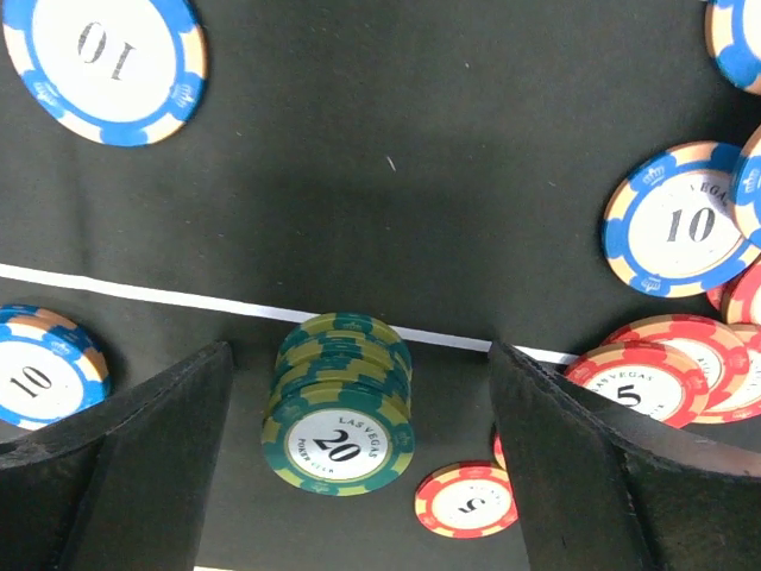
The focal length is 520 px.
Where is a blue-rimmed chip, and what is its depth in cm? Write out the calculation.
Position in the image: (107, 54)
Edge pixels: (18, 73), (206, 73)
Span in the image = 206 − 18 = 188 px
Physical span ≈ 4.0 cm
Distance = focal length × physical span / span in the image = 520 × 4.0 / 188 = 11.1 cm
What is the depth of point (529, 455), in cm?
11.5
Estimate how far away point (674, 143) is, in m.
0.119
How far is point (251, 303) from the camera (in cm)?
14.2
